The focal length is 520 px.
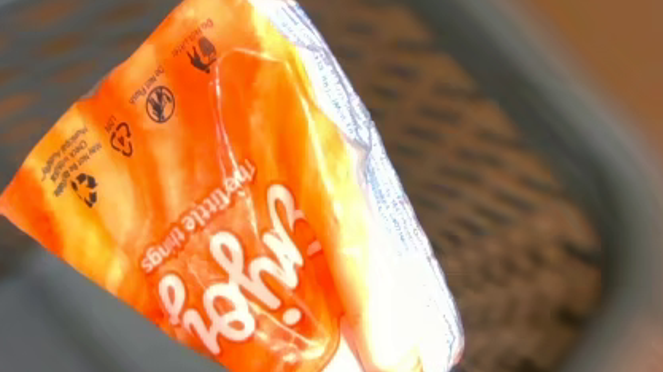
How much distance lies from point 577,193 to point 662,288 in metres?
0.057

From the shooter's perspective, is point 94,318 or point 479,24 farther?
point 94,318

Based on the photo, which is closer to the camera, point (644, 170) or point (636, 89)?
point (644, 170)

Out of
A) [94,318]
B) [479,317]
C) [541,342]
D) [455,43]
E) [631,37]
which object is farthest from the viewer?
[631,37]

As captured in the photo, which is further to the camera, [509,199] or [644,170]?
[509,199]

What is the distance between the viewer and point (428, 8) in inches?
10.30

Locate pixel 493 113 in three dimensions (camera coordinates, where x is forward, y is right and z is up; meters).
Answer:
(0.262, 0.083, 0.037)

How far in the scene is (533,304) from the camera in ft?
0.865

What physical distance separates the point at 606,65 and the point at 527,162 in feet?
0.931

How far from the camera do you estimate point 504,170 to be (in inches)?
10.75

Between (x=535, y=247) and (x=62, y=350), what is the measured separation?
33.1cm

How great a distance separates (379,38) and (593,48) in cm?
28.2

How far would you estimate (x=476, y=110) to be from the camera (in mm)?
271

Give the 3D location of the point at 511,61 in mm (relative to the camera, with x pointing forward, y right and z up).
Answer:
(238, 83, 57)

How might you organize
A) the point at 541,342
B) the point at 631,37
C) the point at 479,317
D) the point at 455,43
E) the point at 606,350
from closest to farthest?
the point at 606,350 → the point at 541,342 → the point at 455,43 → the point at 479,317 → the point at 631,37

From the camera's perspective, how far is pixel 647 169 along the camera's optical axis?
21.0 cm

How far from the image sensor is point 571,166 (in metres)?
0.235

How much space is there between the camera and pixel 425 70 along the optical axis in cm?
28.5

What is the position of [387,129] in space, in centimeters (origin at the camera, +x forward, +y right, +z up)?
(33.2, 3.6, 3.6)

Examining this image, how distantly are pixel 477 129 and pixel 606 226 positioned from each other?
0.272ft

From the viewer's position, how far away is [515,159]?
0.263m

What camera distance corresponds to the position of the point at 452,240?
0.342 meters

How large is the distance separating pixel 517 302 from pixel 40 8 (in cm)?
27.2
